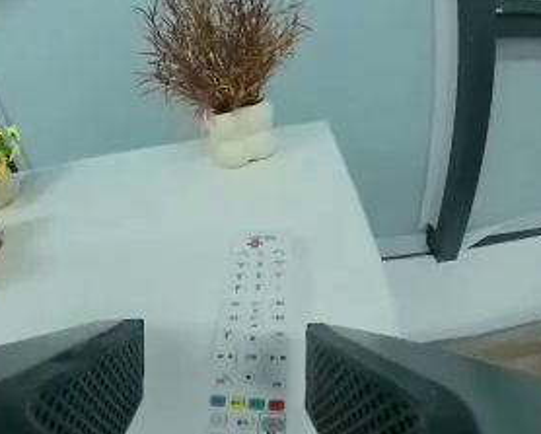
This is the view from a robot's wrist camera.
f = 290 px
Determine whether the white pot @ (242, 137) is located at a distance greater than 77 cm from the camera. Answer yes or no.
No
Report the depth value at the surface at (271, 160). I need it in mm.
~398 mm
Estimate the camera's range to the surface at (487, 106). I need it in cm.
~70.2 cm
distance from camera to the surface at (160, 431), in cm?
~14.2 cm
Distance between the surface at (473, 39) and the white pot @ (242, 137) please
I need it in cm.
~68.9 cm
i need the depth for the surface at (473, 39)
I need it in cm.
~60.3 cm
